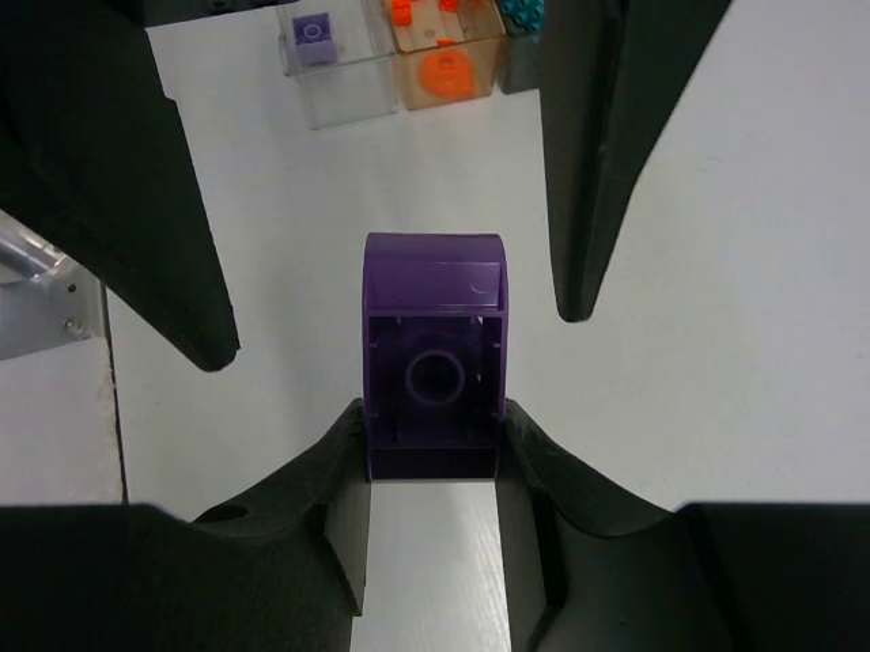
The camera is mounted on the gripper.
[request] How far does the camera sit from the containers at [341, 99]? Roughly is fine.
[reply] Approx. 41 centimetres
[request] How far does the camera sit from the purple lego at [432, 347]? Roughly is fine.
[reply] Approx. 12 centimetres
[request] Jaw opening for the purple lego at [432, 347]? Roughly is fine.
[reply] Approx. 3 centimetres
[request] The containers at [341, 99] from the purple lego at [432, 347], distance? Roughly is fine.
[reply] Approx. 34 centimetres
